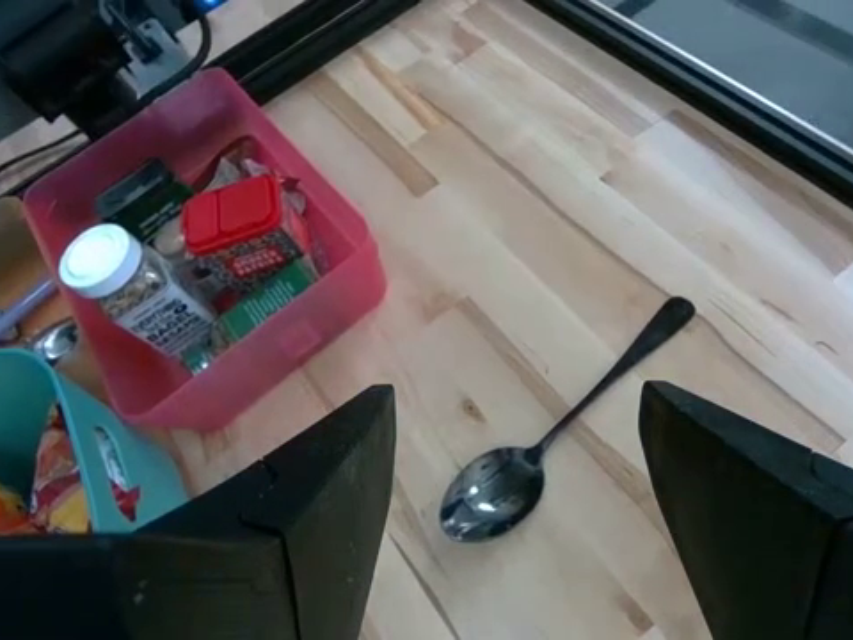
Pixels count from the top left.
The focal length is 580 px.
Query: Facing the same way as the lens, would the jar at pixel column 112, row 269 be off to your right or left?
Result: left
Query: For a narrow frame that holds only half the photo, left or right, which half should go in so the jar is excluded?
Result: right
